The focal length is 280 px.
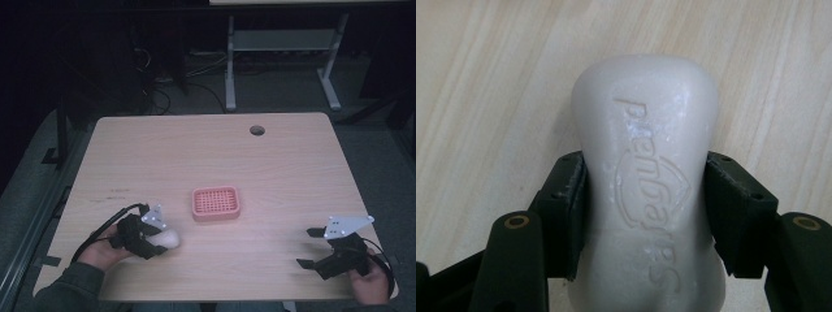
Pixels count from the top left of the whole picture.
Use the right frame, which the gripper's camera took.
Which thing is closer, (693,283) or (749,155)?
(693,283)

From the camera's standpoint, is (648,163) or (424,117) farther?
(424,117)

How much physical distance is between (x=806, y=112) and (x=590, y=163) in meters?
0.104

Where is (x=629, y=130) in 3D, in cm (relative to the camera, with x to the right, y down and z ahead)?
(0.2, -0.7, 7.7)

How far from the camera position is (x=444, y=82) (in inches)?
5.12

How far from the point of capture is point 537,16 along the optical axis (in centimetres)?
13.3

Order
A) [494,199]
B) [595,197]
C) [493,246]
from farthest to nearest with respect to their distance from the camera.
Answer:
[494,199], [595,197], [493,246]

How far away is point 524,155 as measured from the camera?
12.6 cm

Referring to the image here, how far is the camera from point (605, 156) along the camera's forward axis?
7.7cm

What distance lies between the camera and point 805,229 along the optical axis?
6.5cm

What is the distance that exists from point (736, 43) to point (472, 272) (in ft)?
0.443

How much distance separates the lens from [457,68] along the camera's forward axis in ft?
0.429

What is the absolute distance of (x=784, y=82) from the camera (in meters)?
0.129

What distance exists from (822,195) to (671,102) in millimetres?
92

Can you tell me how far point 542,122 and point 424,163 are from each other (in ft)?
0.187

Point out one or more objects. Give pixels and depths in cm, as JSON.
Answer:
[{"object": "white soap bar", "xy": [645, 189], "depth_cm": 7.5}]

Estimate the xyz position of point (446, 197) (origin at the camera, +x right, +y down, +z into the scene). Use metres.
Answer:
(-0.079, 0.018, 0.124)

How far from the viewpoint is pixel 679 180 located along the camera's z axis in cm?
7.6
